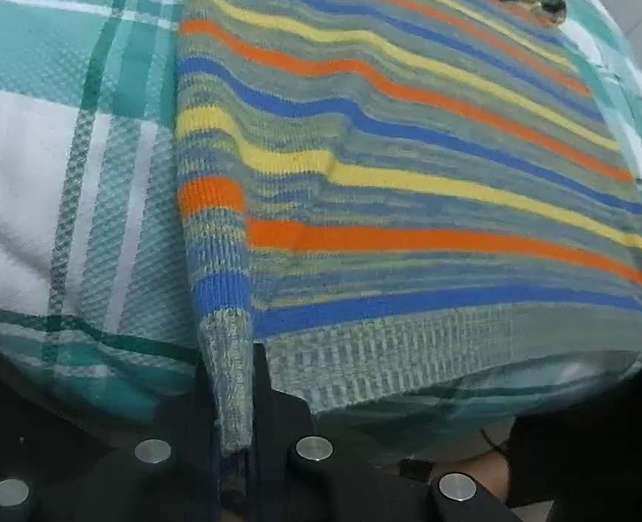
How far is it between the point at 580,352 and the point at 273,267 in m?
0.20

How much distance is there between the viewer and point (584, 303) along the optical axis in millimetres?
232

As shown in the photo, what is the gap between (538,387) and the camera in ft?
0.77

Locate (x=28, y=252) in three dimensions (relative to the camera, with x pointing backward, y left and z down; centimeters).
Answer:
(-11.8, 8.7, -0.2)

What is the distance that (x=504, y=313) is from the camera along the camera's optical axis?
19.0 centimetres

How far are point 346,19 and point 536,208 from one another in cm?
13.9

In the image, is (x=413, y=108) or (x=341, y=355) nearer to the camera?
(x=341, y=355)

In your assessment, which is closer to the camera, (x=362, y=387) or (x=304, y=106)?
(x=362, y=387)

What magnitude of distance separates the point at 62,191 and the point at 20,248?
22 mm

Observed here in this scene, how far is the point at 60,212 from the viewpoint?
0.397 feet

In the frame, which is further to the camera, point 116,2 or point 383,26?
point 383,26

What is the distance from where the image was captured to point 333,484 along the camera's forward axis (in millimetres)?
71

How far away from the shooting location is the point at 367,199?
17.3 cm

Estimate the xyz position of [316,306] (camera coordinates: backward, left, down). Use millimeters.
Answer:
(-147, 1, 15)

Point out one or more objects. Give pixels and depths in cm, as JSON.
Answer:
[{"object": "small knit sweater", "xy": [381, 96], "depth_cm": 19.6}]

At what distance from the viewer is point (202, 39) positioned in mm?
157

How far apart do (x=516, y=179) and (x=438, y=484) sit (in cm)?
19.2

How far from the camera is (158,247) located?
0.449ft
